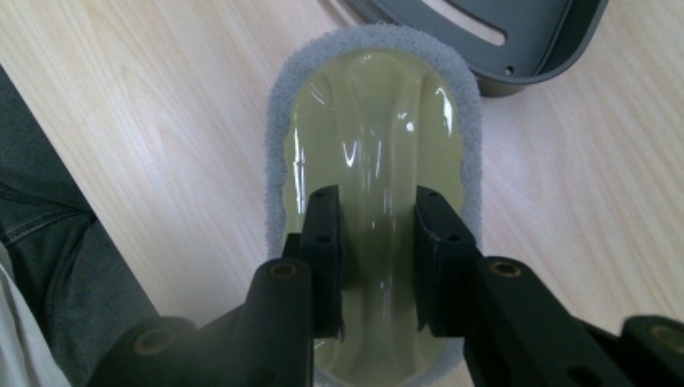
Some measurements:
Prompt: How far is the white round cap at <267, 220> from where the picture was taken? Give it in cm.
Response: no white round cap visible

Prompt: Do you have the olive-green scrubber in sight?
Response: yep

